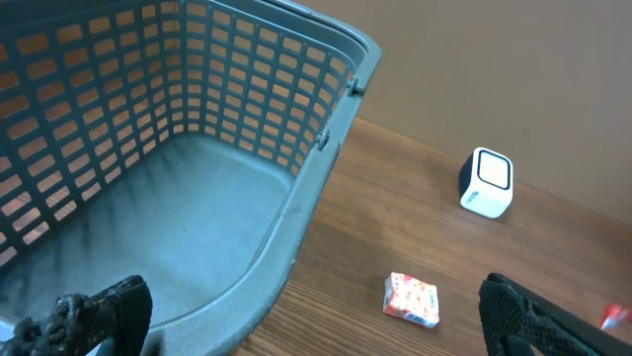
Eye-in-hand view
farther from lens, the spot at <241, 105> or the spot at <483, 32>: spot at <483, 32>
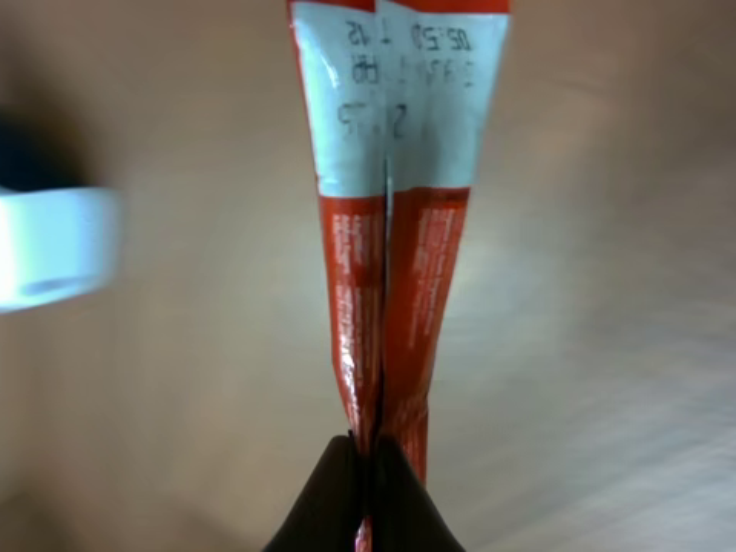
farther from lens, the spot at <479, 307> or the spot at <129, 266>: spot at <129, 266>
